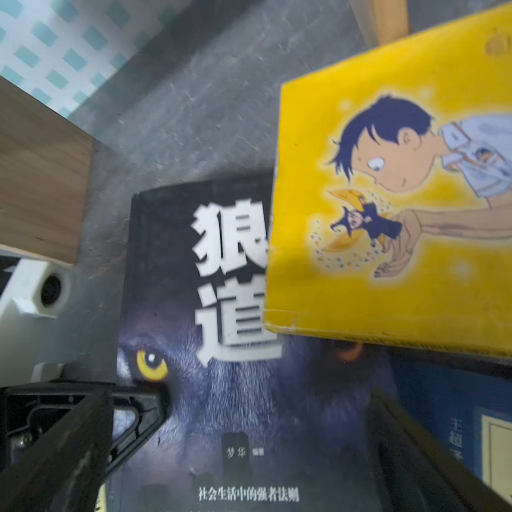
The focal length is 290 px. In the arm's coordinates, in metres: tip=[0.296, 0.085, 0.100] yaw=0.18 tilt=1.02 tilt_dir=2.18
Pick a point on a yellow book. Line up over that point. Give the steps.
Yellow book: pixel (462, 231)
Going straight down, the gripper lands at: (307, 399)
Error right in the image ≈ 0.079 m
Error up in the image ≈ 0.060 m
Image right, in the arm's axes = (cos(yaw), sin(yaw)) = (cos(0.18), sin(0.18)) = (0.984, 0.179)
Image up, in the arm's axes = (-sin(yaw), cos(yaw)) = (-0.179, 0.984)
Move = error right × image right + error up × image up = 0.079 × (0.984, 0.179) + 0.060 × (-0.179, 0.984) = (0.067, 0.073) m
New position = tip + move = (0.296, 0.085) + (0.067, 0.073) = (0.363, 0.158) m
Length of the move = √(0.067² + 0.073²) = 0.099 m
Lined up before the move (within 0.02 m)? 0.099 ≥ 0.02, so no
